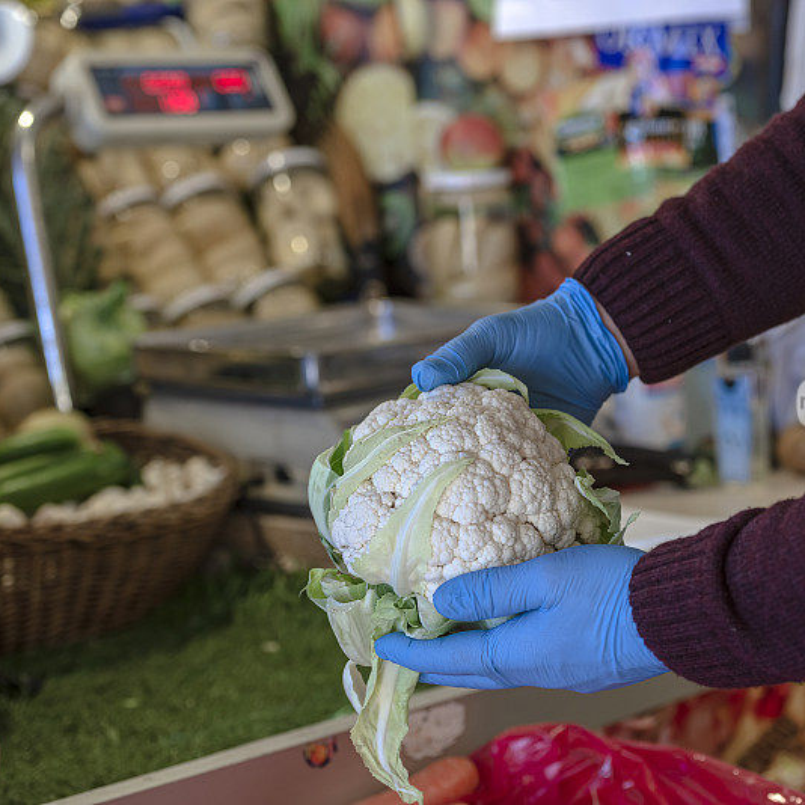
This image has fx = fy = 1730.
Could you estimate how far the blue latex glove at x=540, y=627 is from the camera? About 111.1 cm.
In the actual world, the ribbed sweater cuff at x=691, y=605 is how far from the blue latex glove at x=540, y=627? About 12.8 cm.
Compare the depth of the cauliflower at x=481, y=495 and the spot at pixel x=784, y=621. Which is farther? The cauliflower at x=481, y=495.
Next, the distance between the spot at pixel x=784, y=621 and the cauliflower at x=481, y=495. About 26.1 cm.
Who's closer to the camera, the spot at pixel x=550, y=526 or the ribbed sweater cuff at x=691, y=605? The ribbed sweater cuff at x=691, y=605.
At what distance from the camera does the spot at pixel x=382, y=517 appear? About 117.2 cm.
